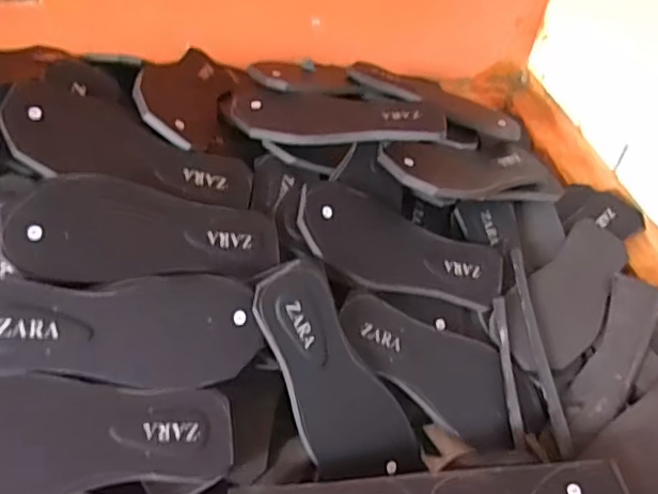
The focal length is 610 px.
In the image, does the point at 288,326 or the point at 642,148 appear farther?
the point at 642,148

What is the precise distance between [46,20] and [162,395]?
59.6 cm

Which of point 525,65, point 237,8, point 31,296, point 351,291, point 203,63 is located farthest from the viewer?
point 525,65

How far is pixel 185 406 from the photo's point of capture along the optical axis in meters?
0.525

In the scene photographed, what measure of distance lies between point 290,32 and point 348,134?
33.8 centimetres

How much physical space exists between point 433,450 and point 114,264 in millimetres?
378

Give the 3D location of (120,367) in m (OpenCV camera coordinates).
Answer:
(-0.176, 0.102, 0.513)

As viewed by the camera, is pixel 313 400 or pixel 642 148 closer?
pixel 313 400

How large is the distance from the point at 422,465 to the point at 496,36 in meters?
0.722

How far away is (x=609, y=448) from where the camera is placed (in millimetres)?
589

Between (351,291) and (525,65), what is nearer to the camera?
(351,291)

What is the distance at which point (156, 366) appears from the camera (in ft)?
1.718

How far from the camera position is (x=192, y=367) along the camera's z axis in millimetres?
536

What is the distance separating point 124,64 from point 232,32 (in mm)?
266

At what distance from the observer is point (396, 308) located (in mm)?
656

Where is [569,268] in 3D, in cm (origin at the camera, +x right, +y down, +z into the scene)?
(29.5, 2.7, 74.4)

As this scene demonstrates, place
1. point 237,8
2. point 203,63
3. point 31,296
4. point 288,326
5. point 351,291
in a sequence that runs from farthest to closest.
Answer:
point 237,8
point 203,63
point 351,291
point 288,326
point 31,296

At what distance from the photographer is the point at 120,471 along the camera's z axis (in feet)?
1.608

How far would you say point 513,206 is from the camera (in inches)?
30.65

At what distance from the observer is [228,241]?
0.604 meters

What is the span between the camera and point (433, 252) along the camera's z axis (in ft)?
2.266

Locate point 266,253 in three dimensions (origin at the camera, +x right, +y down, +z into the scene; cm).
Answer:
(-6.3, 0.7, 61.5)

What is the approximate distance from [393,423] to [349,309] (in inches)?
4.84
